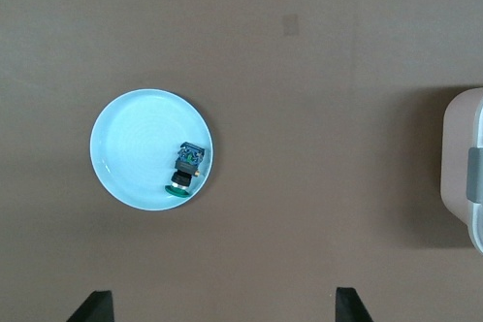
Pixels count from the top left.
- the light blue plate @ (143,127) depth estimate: 57 centimetres
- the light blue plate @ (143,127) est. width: 18 centimetres
